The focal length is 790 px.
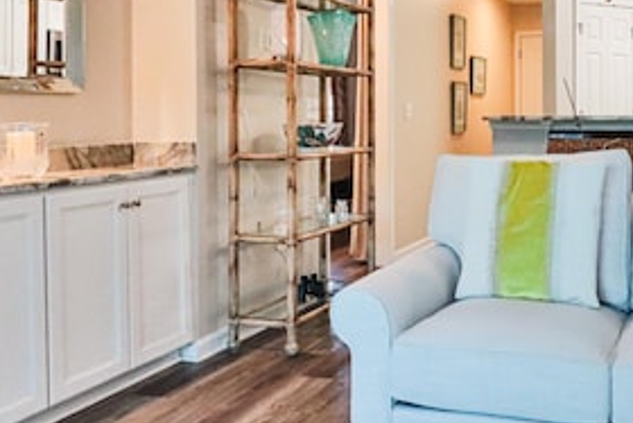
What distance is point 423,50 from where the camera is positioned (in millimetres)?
6135

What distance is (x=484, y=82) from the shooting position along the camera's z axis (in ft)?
25.5

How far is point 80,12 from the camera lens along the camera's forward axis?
347cm

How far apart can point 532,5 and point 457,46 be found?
219 cm

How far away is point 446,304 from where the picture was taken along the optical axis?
2.46m

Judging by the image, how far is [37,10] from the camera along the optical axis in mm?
3271

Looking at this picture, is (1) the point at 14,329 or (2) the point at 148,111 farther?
(2) the point at 148,111

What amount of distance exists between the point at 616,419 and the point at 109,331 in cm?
205

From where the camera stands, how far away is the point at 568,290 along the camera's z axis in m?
2.34

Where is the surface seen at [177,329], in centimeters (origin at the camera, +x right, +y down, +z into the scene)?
(-58, 50, 365)

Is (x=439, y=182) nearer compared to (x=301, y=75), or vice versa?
(x=439, y=182)

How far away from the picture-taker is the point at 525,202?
2.44 m

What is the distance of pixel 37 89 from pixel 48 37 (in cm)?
22

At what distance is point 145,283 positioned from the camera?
343 cm

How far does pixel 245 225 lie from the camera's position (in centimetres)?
412

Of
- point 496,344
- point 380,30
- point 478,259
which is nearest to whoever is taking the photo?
point 496,344

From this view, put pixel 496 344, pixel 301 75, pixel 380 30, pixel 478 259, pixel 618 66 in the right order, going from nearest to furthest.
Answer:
pixel 496 344 < pixel 478 259 < pixel 301 75 < pixel 380 30 < pixel 618 66

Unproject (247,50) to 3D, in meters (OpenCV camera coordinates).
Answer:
(-0.33, -0.80, 3.99)

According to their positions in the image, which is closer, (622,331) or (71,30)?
(622,331)

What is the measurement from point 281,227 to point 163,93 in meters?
1.00

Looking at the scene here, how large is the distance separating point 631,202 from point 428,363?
96cm

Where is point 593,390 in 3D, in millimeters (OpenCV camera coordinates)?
(665, 432, 1841)

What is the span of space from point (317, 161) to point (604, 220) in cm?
243
